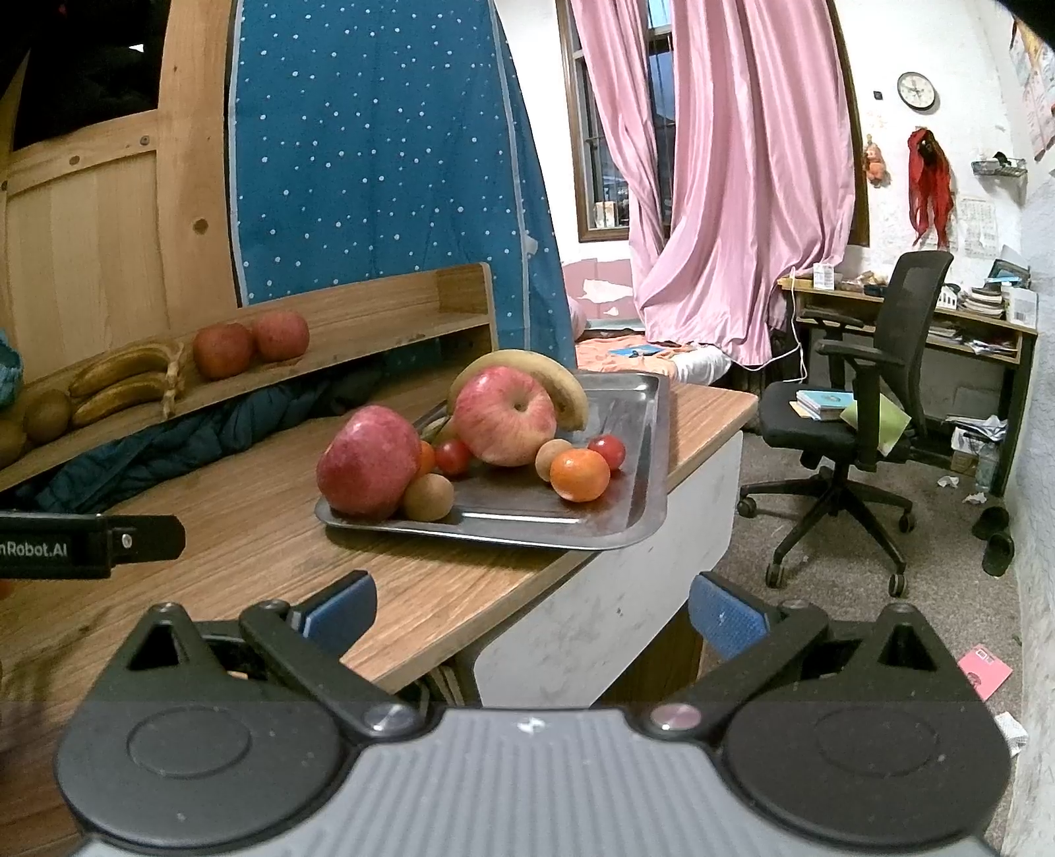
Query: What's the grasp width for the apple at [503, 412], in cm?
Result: 6.1 centimeters
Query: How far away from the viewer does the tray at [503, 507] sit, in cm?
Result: 28.3 centimeters
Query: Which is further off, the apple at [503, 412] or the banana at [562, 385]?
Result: The banana
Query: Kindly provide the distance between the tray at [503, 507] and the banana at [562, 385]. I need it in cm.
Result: 11.7 centimeters
